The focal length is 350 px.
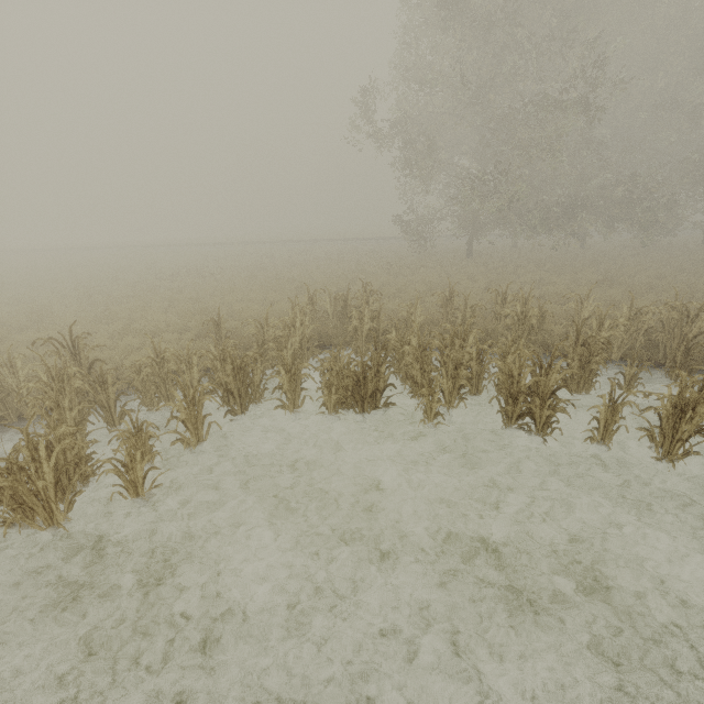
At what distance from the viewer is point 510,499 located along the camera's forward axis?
18.9 ft

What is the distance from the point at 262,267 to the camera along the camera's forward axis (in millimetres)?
23172

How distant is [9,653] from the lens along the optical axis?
154 inches

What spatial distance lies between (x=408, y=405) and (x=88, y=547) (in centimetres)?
627

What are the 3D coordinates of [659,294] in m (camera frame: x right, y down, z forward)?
(12.20, -2.29, 13.97)

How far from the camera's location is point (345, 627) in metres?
4.12

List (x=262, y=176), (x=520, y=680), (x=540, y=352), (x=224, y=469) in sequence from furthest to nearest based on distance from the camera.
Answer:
(x=262, y=176)
(x=540, y=352)
(x=224, y=469)
(x=520, y=680)

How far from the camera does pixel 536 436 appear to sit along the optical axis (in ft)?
21.6

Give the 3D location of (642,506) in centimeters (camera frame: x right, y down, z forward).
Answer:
(451, 240, 546)

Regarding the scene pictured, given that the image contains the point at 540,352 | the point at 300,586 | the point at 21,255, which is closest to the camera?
the point at 300,586

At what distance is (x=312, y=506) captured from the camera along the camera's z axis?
19.0 feet

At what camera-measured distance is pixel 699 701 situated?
3.42 meters

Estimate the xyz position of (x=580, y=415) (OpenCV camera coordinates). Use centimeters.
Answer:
(488, 135, 752)

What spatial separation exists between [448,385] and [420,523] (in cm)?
276

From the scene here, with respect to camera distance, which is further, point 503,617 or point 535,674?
point 503,617

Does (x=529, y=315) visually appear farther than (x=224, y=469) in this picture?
Yes

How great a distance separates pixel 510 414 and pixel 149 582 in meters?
6.34

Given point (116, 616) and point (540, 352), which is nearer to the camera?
point (116, 616)

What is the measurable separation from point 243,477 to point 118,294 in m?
14.8

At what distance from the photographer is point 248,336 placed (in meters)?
10.7

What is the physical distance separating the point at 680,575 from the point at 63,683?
732 cm

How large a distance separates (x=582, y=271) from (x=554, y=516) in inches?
662

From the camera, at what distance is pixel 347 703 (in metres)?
3.49
